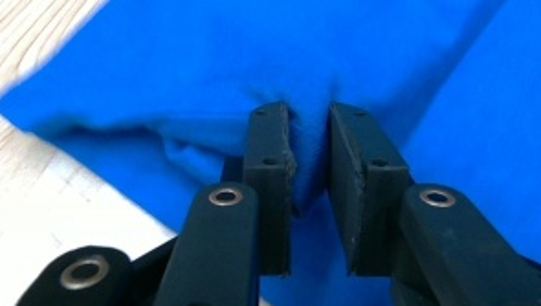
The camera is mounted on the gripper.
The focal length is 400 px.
Q: Depth of the blue cloth @ (345, 6) from the viewer? (Unit: m)
A: Relative to the camera, the blue cloth @ (345, 6) sits at a depth of 0.148 m.
Q: depth from camera for the spot at pixel (499, 77)
(Unit: m)
A: From the lens, the spot at pixel (499, 77) is about 0.124 m away.
Q: What is the true 3D distance from the blue cloth @ (345, 6) to the spot at pixel (472, 154)? (Unit: m)
A: The distance from the blue cloth @ (345, 6) to the spot at pixel (472, 154) is 0.072 m.
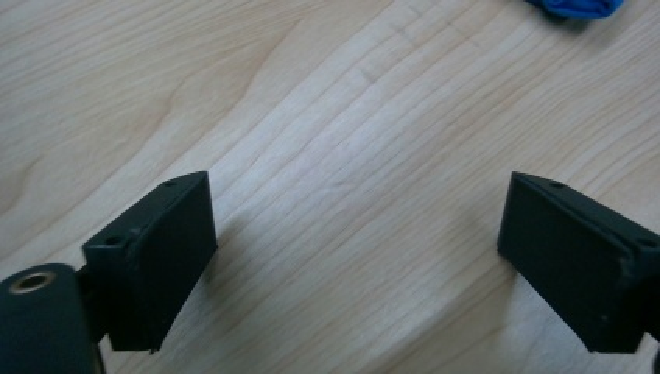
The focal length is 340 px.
Q: Depth of the spot at pixel (430, 131) from the viewer? (Unit: m)
A: Relative to the camera, the spot at pixel (430, 131) sits at a depth of 0.116 m.
Q: depth from camera for the spot at pixel (592, 245)
(Unit: m)
A: From the lens, the spot at pixel (592, 245) is about 0.063 m away.
Q: What is the true 3D distance from the spot at pixel (595, 123) to the spot at pixel (173, 125)? (Unit: m)
A: The distance from the spot at pixel (595, 123) to the spot at pixel (173, 125) is 0.148 m.
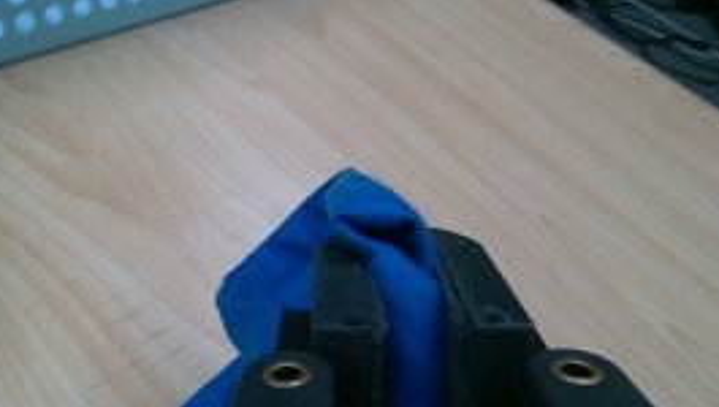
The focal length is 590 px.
Q: Depth of the spot at pixel (77, 202) from the viewer? (Unit: m)
A: Relative to the camera, the spot at pixel (77, 202) sits at a depth of 0.220 m.
Q: depth from camera for the spot at pixel (191, 210)
(Unit: m)
A: From the lens, the spot at pixel (191, 210) is about 0.228 m away.
Q: What is the true 3D distance from the spot at pixel (693, 397) to the spot at pixel (644, 112)? (Unit: m)
A: The distance from the spot at pixel (693, 397) to the spot at pixel (644, 112) is 0.159 m.
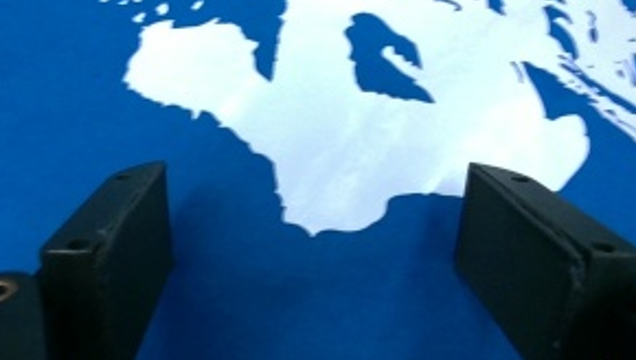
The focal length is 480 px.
Q: Depth of the cloth @ (31, 97) from the viewer? (Unit: m)
A: Relative to the camera, the cloth @ (31, 97) sits at a depth of 0.118 m.
Q: depth from camera for the spot at pixel (371, 124)
(Unit: m)
A: From the lens, the spot at pixel (371, 124) is about 0.122 m away.
Q: What is the true 3D distance from the cloth @ (31, 97) to the spot at pixel (417, 18)? (Unit: m)
A: The distance from the cloth @ (31, 97) to the spot at pixel (417, 18) is 0.106 m.
